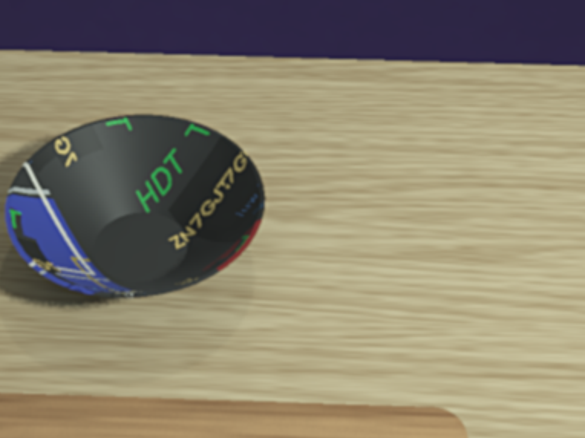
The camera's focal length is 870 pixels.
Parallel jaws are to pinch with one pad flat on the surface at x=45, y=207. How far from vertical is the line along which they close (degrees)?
45°
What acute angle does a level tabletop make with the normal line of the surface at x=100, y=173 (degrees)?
46°
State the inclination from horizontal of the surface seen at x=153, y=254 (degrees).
0°
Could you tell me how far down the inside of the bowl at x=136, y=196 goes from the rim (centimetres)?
2.9 centimeters
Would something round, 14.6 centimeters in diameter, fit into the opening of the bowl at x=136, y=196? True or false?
False
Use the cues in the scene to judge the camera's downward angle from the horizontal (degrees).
46°
